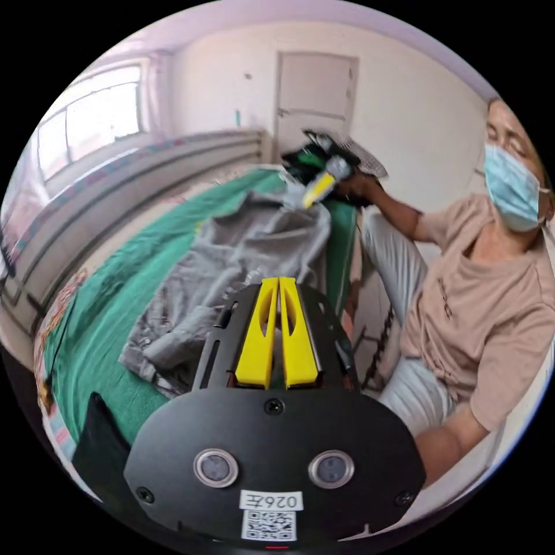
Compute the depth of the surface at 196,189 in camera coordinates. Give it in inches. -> 36 inches
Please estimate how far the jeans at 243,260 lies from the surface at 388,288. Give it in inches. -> 22 inches
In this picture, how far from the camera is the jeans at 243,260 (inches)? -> 17 inches
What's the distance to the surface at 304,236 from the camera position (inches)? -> 21 inches
